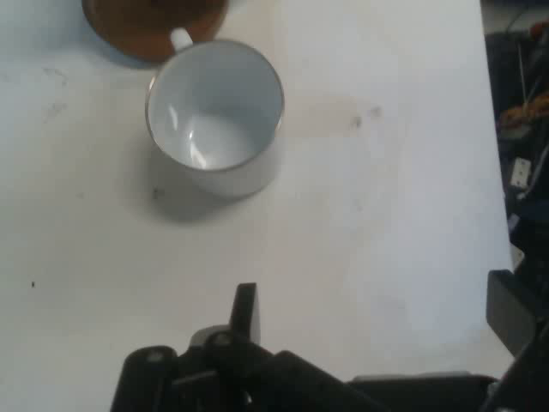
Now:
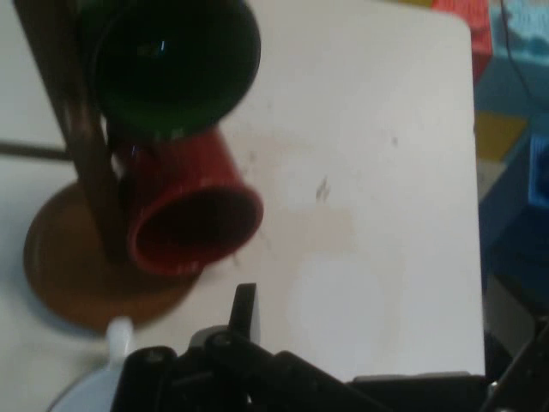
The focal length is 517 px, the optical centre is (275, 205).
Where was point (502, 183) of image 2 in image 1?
out of view
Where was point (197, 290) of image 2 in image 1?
[233, 23]
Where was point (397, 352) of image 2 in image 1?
[410, 29]
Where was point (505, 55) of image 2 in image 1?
out of view
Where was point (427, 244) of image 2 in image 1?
out of view
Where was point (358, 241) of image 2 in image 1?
out of view
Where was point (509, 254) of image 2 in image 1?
out of view
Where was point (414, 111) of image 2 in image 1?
out of view
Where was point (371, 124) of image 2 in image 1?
out of view
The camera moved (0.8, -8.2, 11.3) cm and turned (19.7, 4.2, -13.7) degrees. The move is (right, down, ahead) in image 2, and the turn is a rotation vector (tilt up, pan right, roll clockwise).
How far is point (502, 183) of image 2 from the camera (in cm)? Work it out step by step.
Match in image 1: out of view, so can't triangulate
Depth by eye: about 107.5 cm
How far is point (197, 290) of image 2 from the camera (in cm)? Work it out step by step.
Match in image 1: (233, 23)
Lens distortion: small
Without the rotation = (233, 23) rotated by (-19.7, -4.2, 13.7) degrees = (220, 197)
Disparity in y = 197 - 290 = -93 px
Pixels from centre = 197 - 205 = -8 px
Depth = (focal length * move down - pixels from centre * move ahead) / disparity = (517 * (-8.2) - (-8) * 11.3) / (-93) = (-4239.4 - (-90.4)) / (-93) = -4149 / (-93) = 44.6 cm
